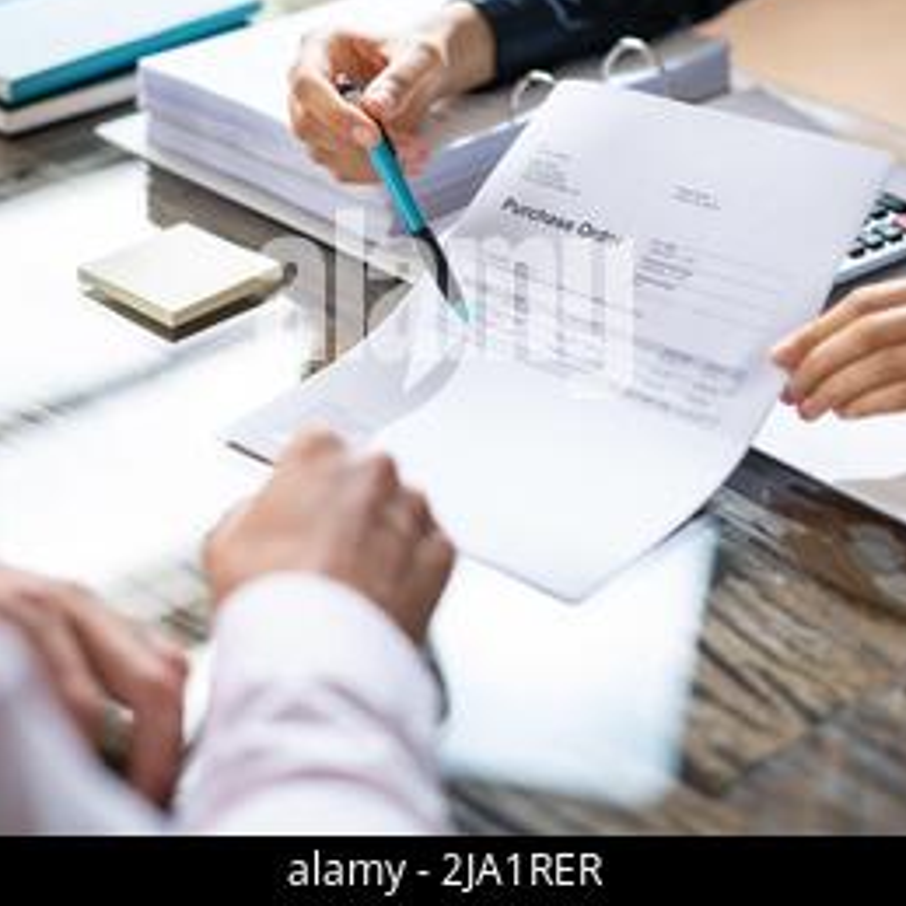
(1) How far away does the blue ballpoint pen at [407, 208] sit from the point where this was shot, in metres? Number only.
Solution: 1.49
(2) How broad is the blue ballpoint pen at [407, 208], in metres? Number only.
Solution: 0.01
